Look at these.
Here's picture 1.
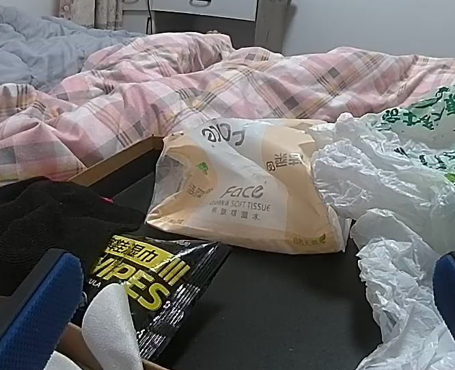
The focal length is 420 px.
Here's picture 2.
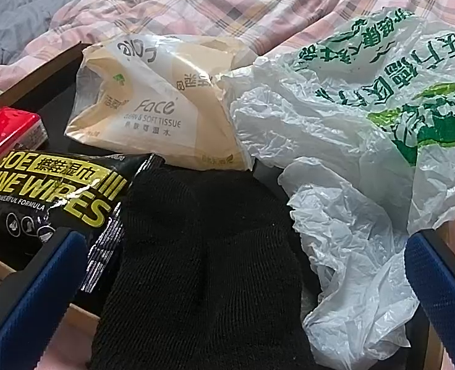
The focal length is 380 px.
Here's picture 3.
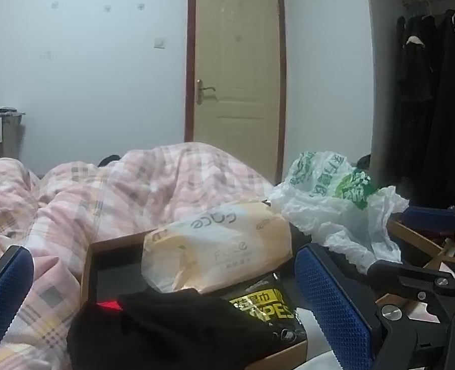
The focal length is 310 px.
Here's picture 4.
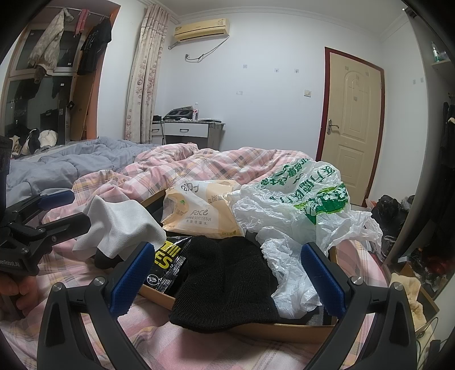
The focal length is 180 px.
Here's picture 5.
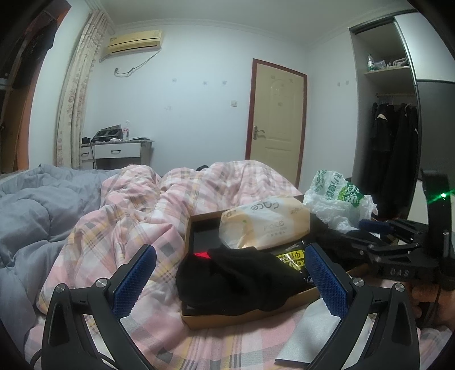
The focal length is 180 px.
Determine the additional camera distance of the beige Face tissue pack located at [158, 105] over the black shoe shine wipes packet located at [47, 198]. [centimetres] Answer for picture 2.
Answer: 6.8
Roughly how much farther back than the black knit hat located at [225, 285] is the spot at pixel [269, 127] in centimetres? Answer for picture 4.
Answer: 191.2
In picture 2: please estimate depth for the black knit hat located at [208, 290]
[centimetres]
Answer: 13.5
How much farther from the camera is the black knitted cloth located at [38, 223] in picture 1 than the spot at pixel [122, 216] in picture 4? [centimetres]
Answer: 4.3
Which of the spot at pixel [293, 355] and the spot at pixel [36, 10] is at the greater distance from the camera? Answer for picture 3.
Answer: spot at pixel [36, 10]
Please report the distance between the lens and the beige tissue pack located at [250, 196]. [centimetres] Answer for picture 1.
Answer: 26.8
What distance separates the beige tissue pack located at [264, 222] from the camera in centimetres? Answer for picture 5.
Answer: 28.9
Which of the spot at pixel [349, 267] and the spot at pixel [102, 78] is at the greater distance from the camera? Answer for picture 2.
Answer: spot at pixel [102, 78]
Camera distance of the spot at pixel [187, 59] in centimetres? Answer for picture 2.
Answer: 20.5
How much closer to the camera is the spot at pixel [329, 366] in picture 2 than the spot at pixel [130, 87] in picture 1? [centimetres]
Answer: 31.0
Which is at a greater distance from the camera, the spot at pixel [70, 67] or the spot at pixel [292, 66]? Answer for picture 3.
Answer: spot at pixel [292, 66]
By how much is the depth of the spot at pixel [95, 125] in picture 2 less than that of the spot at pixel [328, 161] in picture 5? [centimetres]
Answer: 170.1
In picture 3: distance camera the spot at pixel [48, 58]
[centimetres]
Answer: 179.0
